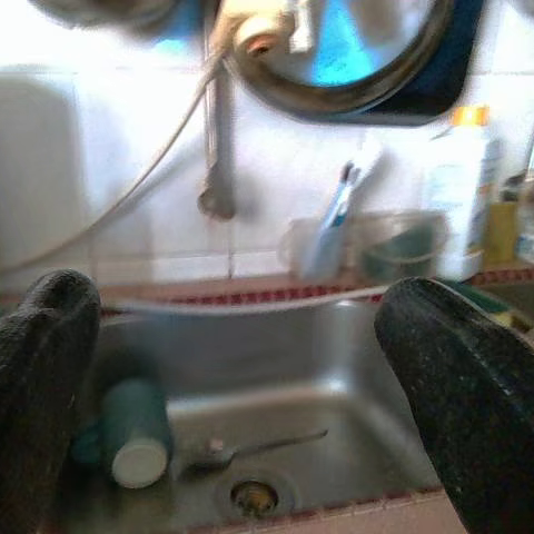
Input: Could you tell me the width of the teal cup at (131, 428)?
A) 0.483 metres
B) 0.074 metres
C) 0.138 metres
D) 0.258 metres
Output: B) 0.074 metres
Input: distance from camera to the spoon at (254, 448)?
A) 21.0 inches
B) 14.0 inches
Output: A) 21.0 inches
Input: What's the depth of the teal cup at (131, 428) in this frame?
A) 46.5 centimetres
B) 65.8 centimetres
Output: A) 46.5 centimetres
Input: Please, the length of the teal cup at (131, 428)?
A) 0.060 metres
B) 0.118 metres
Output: B) 0.118 metres
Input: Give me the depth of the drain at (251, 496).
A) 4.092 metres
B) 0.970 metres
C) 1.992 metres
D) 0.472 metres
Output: D) 0.472 metres
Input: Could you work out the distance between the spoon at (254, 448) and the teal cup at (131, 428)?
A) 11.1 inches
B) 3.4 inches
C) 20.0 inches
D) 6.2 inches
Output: D) 6.2 inches
